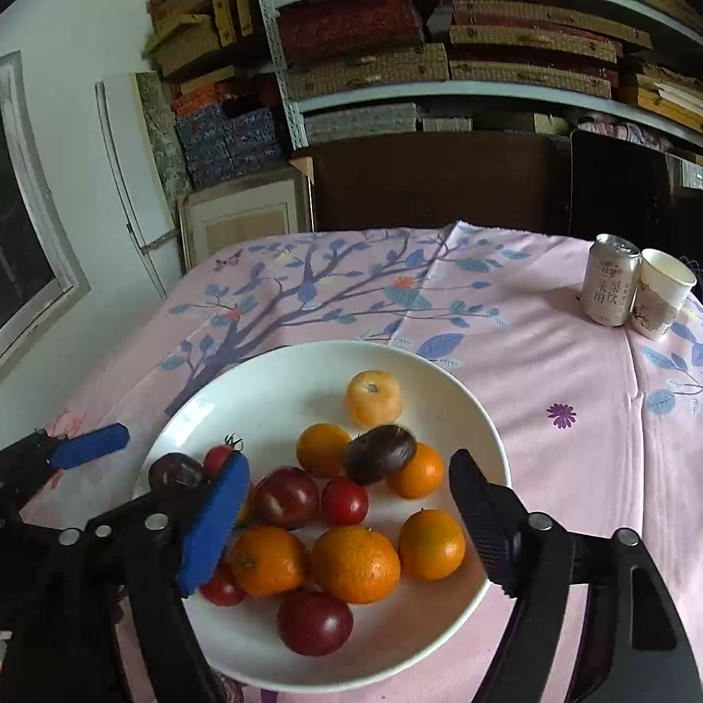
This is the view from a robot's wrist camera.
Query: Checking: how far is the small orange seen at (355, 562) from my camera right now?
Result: Approx. 13.5 centimeters.
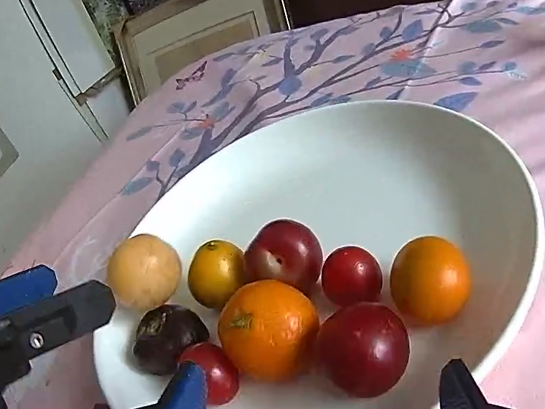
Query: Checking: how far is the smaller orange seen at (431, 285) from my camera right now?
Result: Approx. 17.8 centimeters.
